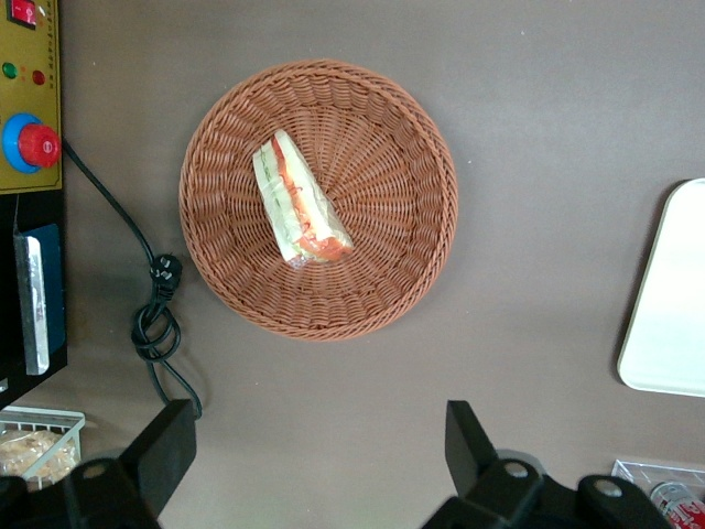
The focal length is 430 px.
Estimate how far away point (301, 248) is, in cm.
38.8
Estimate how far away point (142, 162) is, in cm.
49.5
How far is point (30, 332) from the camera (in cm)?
43.6
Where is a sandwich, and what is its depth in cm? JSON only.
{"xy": [300, 201], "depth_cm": 40.2}
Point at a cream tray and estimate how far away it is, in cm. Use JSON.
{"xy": [672, 298], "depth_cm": 51.5}
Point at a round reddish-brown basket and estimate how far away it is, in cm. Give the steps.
Location: (220, 144)
Edges: (179, 200), (457, 200)
Span in pixels = 457 - 179 = 278 px
Physical span ≈ 29.2 cm
Distance from the camera = focal length · physical span / span in pixels = 430 · 29.2 / 278 = 45.2 cm
